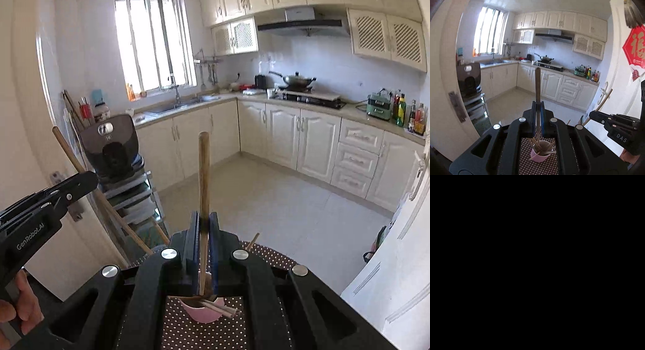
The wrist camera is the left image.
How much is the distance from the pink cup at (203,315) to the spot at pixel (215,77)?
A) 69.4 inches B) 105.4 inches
B
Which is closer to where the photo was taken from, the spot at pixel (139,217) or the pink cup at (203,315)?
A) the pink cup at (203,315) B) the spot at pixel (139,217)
A
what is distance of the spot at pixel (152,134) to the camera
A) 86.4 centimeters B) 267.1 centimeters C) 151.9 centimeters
C
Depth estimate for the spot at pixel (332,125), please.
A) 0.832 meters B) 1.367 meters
B
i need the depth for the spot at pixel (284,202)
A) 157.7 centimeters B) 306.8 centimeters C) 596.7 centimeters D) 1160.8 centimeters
A
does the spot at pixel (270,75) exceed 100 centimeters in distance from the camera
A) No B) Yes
B
